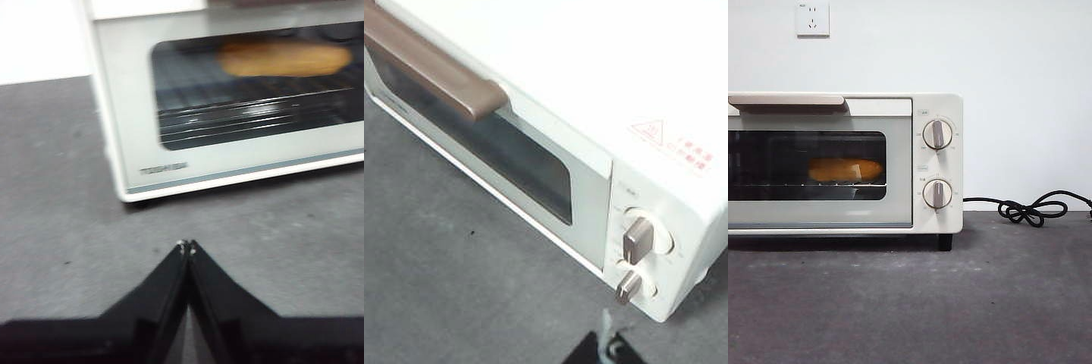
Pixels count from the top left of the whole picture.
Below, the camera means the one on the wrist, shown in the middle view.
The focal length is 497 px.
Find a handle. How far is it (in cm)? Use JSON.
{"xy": [414, 55], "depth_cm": 30.0}
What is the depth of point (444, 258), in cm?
44.9
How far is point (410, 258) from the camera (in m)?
0.447
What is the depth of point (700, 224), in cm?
25.7
